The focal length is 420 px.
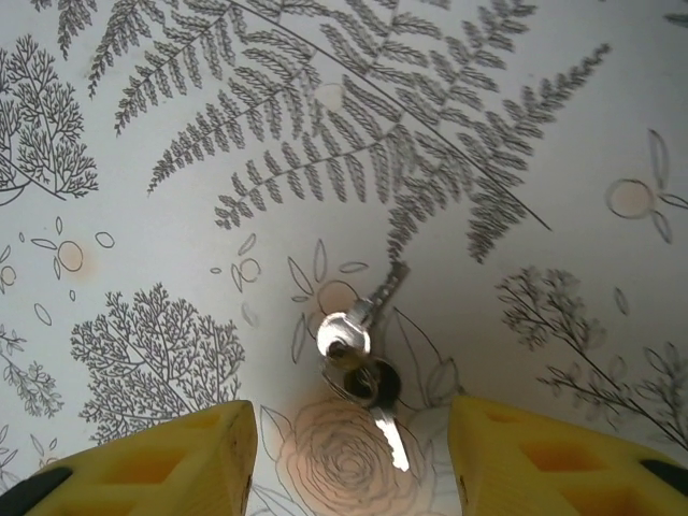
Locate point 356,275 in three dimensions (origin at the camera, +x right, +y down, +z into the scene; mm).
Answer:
(2, 4, 101)

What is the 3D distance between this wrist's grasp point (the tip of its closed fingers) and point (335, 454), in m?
0.023

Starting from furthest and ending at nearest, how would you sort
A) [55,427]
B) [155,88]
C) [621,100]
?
[55,427]
[155,88]
[621,100]

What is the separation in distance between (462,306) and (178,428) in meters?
0.064

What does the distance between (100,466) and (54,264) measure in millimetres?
83

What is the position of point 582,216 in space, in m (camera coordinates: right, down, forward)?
(0.049, -0.009, 0.088)

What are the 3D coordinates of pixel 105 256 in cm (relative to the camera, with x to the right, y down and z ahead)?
(-6.9, 0.0, 11.9)

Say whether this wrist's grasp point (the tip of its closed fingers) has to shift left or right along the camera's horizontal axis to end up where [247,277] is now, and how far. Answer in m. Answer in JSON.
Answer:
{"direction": "left", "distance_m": 0.027}

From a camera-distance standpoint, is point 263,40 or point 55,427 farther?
point 55,427

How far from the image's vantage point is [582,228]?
8.8cm

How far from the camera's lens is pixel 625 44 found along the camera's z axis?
8.1 cm

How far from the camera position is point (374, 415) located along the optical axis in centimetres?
10.5

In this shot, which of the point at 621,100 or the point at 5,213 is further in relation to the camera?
the point at 5,213

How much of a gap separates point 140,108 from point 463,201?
0.283 feet

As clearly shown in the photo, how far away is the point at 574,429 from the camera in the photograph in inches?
2.89

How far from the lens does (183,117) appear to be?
107 mm

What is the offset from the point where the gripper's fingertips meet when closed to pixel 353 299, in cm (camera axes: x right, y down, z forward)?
(0.0, -2.5, 0.9)

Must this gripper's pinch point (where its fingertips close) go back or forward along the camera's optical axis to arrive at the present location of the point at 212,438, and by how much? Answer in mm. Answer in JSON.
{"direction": "back", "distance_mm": 20}

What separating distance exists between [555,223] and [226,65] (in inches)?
3.35

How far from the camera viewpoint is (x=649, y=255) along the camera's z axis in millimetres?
86

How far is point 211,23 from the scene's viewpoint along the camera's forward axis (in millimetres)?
102

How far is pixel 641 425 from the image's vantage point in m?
0.090

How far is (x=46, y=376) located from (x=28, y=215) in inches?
2.00

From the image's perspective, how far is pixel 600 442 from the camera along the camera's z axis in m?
0.068

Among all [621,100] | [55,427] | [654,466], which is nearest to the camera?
[654,466]
